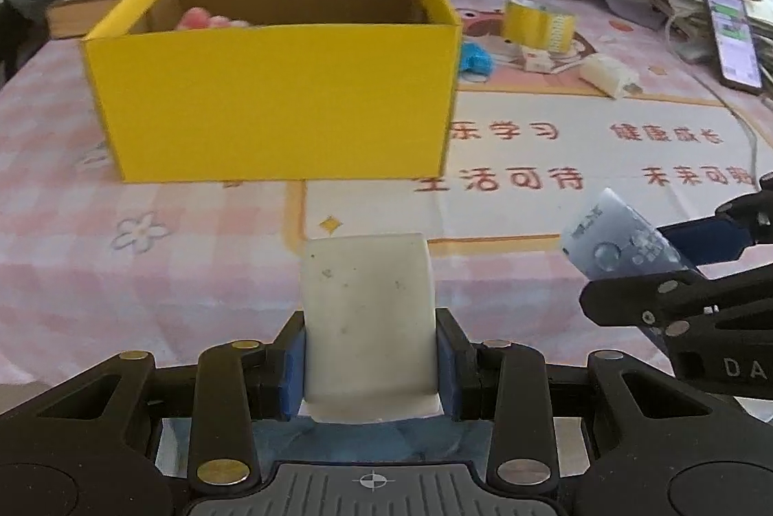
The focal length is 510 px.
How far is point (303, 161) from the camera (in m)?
0.346
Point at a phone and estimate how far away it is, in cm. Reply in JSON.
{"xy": [732, 36], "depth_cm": 54.6}
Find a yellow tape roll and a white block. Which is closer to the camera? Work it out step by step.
Yellow tape roll: pixel (539, 23), depth ≈ 50.1 cm
White block: pixel (367, 315), depth ≈ 13.0 cm
Depths: 13.0 < 50.1
Answer: white block
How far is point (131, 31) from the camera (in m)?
0.334
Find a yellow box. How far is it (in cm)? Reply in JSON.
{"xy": [271, 95], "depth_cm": 30.8}
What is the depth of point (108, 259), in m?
0.295
